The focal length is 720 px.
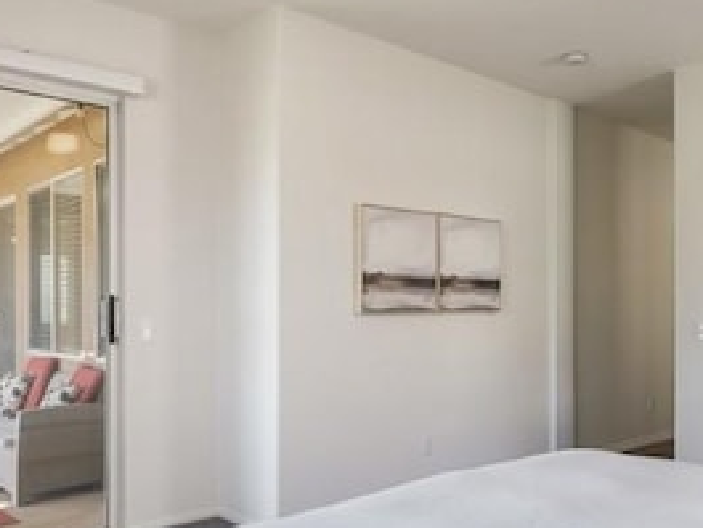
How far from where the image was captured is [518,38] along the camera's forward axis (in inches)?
166

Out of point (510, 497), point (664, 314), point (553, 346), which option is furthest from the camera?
point (664, 314)

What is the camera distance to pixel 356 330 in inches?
164

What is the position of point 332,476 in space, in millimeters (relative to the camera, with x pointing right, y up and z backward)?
(-85, -1195, -3988)

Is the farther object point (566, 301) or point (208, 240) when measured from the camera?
point (566, 301)

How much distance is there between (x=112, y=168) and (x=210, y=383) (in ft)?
4.24

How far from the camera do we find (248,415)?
13.2 ft

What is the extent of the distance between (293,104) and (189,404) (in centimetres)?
176

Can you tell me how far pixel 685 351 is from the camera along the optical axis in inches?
172

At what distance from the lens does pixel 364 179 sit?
4266mm

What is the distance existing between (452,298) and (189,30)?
2201 millimetres

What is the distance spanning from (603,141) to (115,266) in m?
4.02

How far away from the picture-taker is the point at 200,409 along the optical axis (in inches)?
166

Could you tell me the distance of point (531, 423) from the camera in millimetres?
5063

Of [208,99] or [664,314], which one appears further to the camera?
[664,314]

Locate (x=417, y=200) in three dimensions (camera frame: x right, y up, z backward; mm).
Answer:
(438, 382, -4526)

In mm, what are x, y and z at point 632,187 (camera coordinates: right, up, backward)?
(2499, 666, -6189)

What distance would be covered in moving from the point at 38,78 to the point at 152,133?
59 cm

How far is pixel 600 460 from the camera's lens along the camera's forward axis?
7.78 ft

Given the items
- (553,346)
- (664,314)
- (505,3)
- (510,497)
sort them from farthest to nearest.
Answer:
(664,314), (553,346), (505,3), (510,497)

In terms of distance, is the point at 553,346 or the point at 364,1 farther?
the point at 553,346

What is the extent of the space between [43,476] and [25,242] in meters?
1.21

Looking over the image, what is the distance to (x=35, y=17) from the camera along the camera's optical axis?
3846 mm
